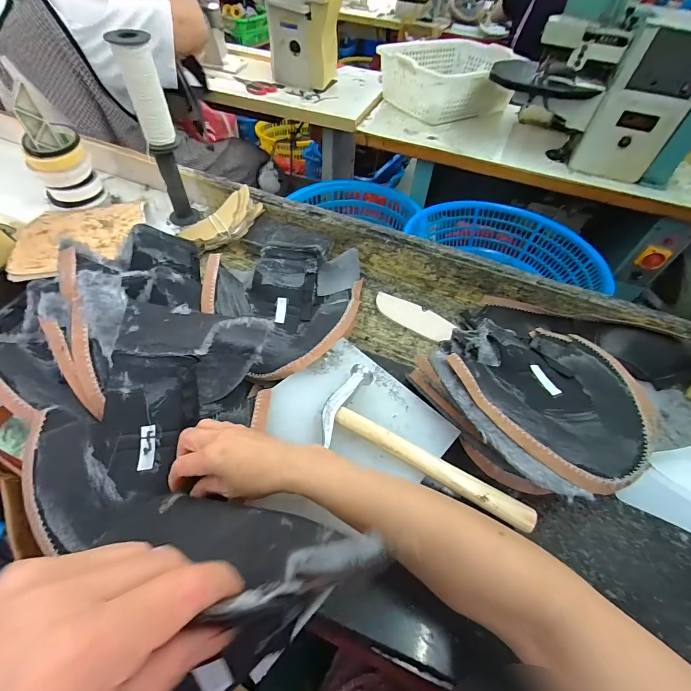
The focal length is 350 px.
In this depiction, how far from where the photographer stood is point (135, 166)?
0.76m

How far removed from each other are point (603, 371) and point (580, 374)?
3.1 cm

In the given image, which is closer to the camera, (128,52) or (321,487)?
(321,487)

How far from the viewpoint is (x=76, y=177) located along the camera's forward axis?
2.164 ft

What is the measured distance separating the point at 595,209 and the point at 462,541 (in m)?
1.22

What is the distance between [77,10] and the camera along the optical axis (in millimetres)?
725

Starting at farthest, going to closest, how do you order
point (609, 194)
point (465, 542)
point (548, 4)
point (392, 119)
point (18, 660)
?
point (548, 4), point (392, 119), point (609, 194), point (465, 542), point (18, 660)

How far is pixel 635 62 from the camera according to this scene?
2.802ft

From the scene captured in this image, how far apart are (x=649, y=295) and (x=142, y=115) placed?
1646mm

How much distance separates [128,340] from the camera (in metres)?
0.38

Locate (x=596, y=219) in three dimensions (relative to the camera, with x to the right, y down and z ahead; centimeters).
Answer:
(80.4, -40.3, 111.9)

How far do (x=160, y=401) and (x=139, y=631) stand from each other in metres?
0.29

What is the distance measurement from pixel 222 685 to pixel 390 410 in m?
0.28

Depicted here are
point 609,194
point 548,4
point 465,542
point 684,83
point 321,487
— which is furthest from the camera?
point 548,4

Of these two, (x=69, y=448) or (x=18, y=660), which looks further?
(x=69, y=448)

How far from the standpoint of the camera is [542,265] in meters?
1.05

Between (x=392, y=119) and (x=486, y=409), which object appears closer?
(x=486, y=409)

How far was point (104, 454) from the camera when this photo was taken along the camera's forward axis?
34.9 cm

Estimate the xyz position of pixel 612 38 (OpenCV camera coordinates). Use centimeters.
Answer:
(68.1, -78.3, 89.1)

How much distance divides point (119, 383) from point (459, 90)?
1.27 m

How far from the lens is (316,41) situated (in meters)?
1.10

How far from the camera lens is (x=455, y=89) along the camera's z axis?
3.617 ft

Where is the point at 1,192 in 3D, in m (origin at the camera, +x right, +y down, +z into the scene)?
(-0.724, -0.322, 0.735)
